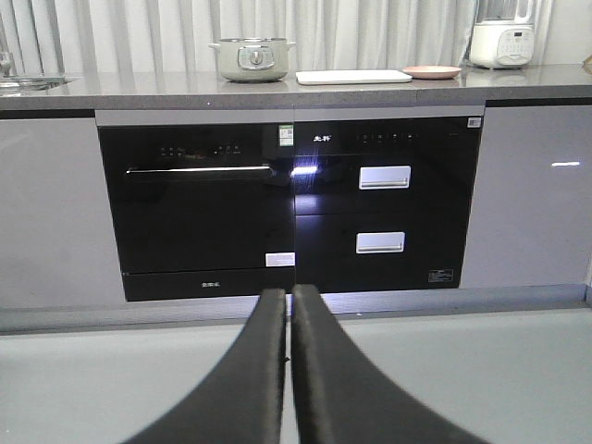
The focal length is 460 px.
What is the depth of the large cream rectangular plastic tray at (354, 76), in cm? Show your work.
Physical size ≈ 37.4 cm
Opposite edges: (297, 78), (408, 75)
Size in pixels = √((408 - 297)² + (78 - 75)²) = 111 px
Depth = focal length × physical size / size in pixels = 460 × 37.4 / 111 = 155.0 cm
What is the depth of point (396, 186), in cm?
148.0
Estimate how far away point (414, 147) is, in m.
1.435
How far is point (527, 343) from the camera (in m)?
1.514
